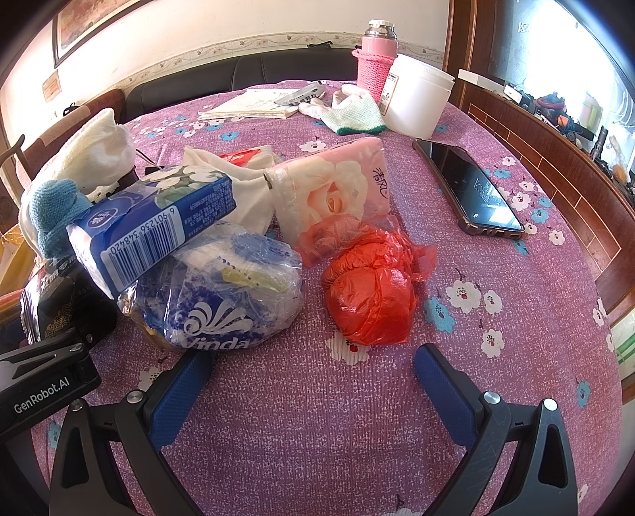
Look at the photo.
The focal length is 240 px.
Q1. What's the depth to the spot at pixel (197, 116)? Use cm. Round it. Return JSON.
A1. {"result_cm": 37}

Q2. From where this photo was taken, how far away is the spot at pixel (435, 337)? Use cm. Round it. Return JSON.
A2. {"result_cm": 12}

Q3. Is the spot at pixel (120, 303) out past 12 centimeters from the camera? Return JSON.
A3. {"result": false}

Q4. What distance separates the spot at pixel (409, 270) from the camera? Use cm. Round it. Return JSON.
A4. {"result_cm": 11}

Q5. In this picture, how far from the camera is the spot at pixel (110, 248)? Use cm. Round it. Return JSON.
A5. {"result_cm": 6}

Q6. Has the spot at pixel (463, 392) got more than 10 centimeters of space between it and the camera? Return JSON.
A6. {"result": false}

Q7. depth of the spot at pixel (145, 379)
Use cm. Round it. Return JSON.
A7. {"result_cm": 10}

